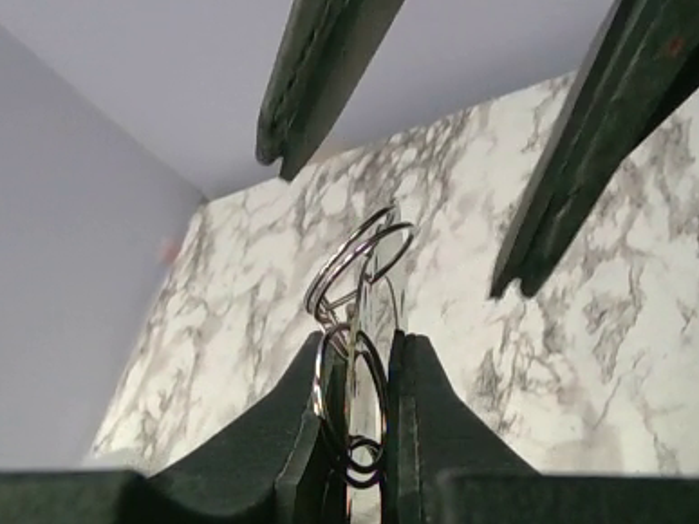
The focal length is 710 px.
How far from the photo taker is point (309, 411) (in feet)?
0.326

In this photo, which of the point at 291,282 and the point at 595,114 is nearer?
the point at 595,114

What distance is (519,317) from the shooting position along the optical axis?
1.751ft

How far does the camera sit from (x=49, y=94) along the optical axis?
2.829 ft

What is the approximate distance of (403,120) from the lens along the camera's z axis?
801 millimetres

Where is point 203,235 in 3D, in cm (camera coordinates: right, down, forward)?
(-18.8, -3.4, 93.7)

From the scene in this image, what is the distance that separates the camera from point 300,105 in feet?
0.340

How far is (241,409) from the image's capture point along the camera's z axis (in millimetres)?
683

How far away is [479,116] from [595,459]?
39.1cm

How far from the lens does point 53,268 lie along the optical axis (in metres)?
0.827

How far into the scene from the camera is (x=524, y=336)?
521mm

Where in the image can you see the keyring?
[367, 255]

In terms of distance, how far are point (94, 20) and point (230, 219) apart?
273 mm

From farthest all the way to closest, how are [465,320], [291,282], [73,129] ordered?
1. [73,129]
2. [291,282]
3. [465,320]

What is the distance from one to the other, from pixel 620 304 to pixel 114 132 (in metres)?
0.684

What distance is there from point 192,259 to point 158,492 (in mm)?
901

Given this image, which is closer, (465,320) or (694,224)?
(694,224)

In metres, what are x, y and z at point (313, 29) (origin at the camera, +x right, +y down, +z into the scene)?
(-0.005, -0.033, 0.100)
